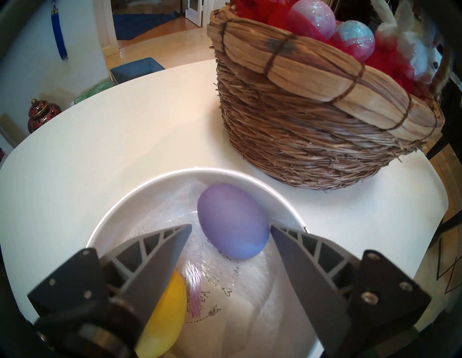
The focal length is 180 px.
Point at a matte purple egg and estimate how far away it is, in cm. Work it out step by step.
Pixel: (233, 223)
Edges: (203, 191), (261, 250)
Size in pixels = √((261 - 203)² + (250 - 191)²) = 83 px
True size ≈ 5.4 cm
Distance from the camera = focal length · true size / size in pixels = 180 · 5.4 / 83 = 11.7 cm
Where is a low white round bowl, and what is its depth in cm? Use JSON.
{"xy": [140, 190], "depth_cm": 10.8}
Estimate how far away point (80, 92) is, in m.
0.938
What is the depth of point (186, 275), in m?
0.119
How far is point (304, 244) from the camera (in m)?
0.089
